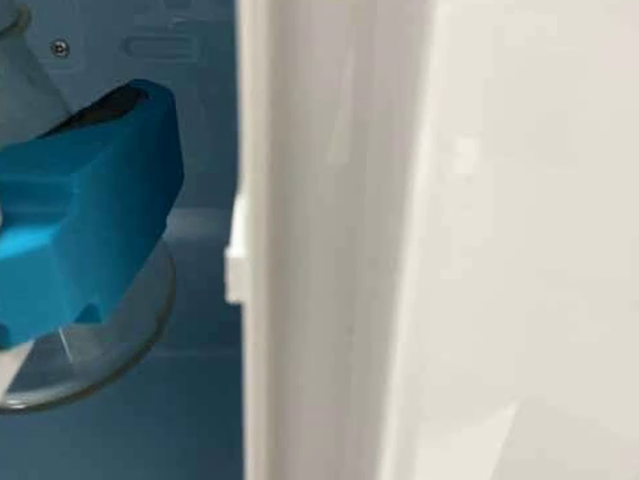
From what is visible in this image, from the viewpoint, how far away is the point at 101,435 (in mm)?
257

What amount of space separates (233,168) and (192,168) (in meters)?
0.02

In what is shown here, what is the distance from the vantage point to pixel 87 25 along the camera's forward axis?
233 mm

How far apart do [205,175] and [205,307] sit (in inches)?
2.87

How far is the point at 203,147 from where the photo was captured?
0.849 feet

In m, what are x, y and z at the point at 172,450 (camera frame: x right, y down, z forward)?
(-0.063, 0.090, 0.250)

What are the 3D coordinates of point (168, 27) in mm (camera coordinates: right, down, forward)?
(-63, -89, 235)

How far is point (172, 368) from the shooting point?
11.74 inches

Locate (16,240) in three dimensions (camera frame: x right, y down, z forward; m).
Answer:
(-0.040, 0.000, 0.075)

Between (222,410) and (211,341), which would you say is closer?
(222,410)

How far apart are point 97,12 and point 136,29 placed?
1.7 cm

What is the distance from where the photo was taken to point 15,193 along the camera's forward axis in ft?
0.27

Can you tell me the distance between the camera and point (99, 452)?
0.813ft

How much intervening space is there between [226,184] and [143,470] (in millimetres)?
127

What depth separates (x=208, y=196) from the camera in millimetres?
270

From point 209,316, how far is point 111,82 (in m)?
0.13

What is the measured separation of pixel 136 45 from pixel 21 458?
7.10 inches

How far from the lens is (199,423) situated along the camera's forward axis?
264 mm

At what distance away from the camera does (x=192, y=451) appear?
0.25m
